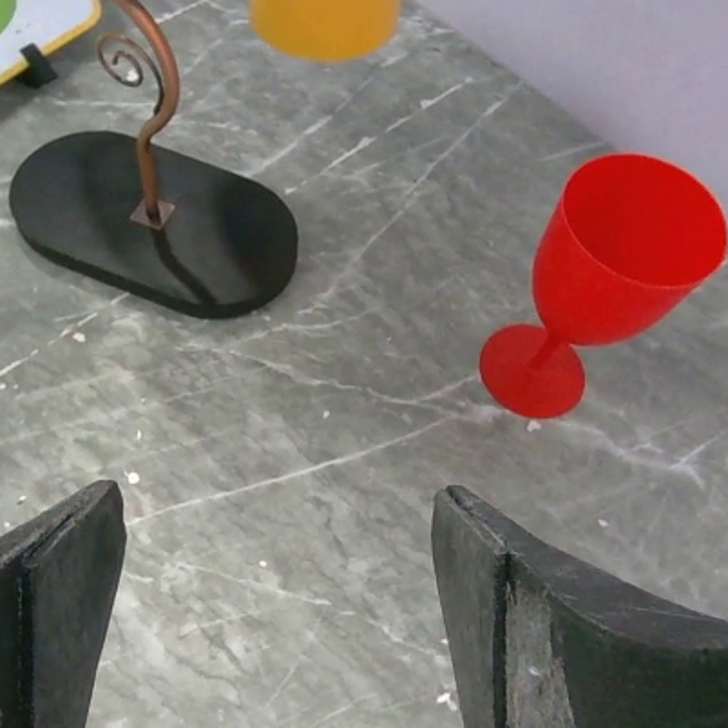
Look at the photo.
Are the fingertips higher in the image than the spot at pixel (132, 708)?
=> yes
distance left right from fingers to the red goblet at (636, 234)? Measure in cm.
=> right: 18.6 cm
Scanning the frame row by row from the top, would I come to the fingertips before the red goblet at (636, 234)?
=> no
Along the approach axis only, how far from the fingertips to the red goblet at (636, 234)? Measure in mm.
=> 244 mm
